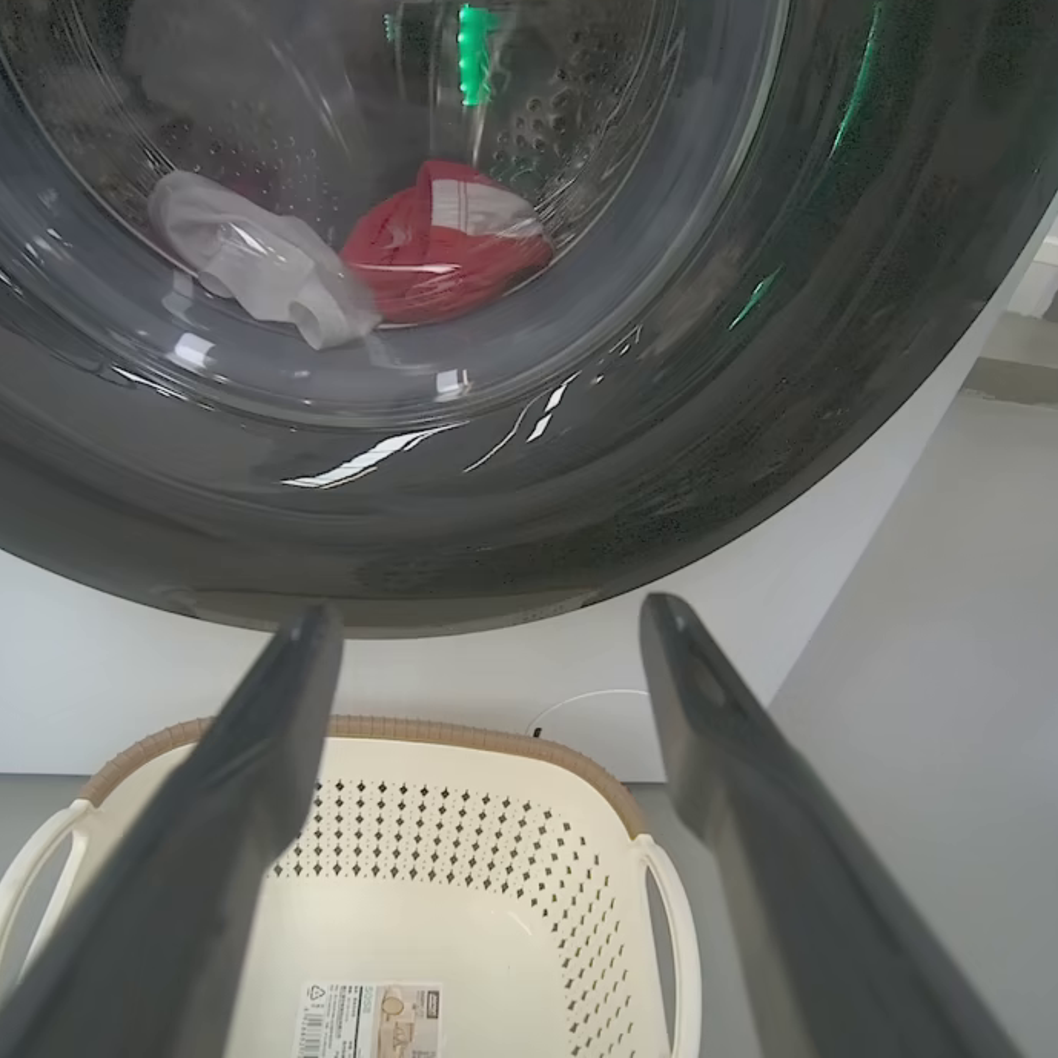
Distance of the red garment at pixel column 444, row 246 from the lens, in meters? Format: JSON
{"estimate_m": 0.360}
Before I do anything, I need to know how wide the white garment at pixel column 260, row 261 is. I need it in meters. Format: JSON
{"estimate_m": 0.043}
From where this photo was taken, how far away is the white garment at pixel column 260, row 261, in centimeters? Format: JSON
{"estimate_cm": 32.5}
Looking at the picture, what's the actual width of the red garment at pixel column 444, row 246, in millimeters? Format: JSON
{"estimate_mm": 81}
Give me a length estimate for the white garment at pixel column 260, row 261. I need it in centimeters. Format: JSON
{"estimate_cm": 10.7}
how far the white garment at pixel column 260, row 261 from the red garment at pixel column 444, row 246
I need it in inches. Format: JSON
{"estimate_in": 3.4}
